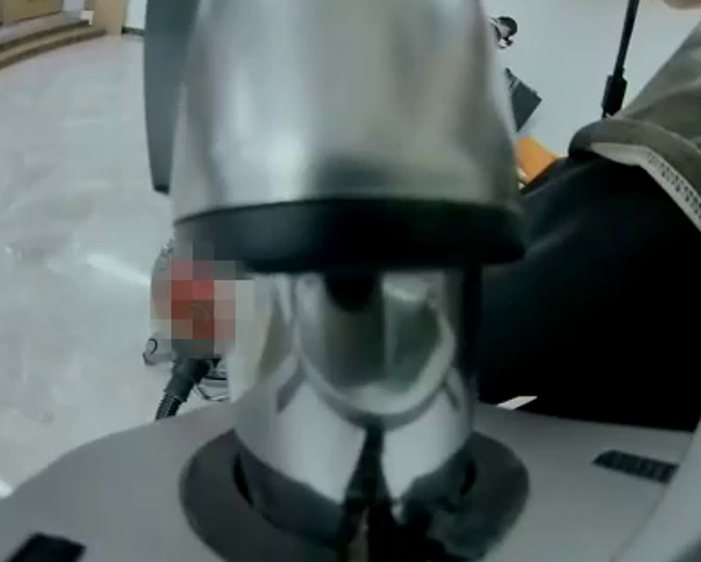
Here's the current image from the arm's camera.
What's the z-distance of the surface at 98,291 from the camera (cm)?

65.8 centimetres

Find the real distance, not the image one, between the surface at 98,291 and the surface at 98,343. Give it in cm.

17.7 centimetres

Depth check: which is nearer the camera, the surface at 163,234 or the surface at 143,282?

The surface at 143,282

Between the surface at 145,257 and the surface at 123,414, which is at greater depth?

The surface at 145,257

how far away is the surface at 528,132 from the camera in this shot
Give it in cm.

220.2 centimetres

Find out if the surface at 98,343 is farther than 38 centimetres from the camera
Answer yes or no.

Yes

